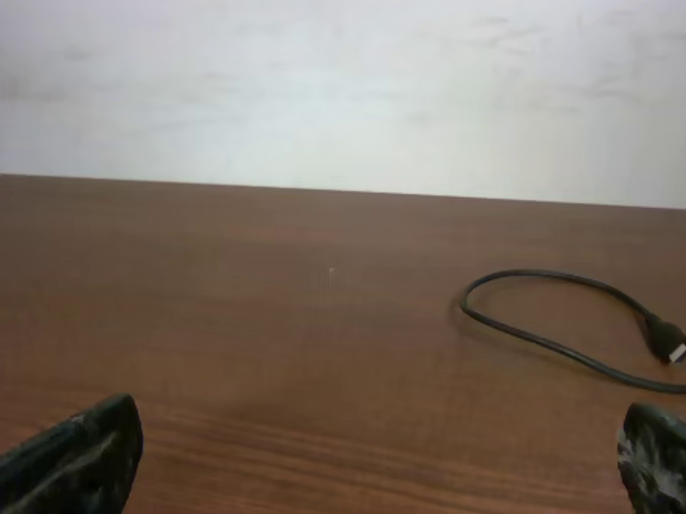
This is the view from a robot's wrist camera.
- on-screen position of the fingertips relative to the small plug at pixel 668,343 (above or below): below
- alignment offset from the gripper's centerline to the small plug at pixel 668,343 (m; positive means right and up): (+0.20, -0.14)
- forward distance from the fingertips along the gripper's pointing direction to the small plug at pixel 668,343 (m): 0.23
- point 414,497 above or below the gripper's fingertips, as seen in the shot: below
